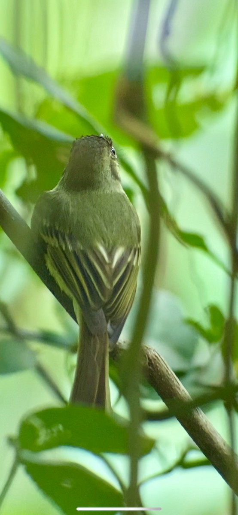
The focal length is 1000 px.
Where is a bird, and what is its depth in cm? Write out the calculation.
Position in the image: (90, 255)
Endpoints: (86, 136), (99, 406)
Size in pixels = √((99 - 86)² + (406 - 136)²) = 270 px
Actual size ≈ 11.8 cm
Distance = focal length × actual size / size in pixels = 1000 × 11.8 / 270 = 43.7 cm
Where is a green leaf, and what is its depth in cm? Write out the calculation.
Position in the image: (77, 431)
Endpoints: (20, 425), (152, 440)
Size in pixels = √((152 - 20)² + (440 - 425)²) = 133 px
Actual size ≈ 4.7 cm
Distance = focal length × actual size / size in pixels = 1000 × 4.7 / 133 = 35.3 cm
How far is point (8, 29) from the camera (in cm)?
51.2
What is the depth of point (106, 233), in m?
0.44
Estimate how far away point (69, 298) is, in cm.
42.1
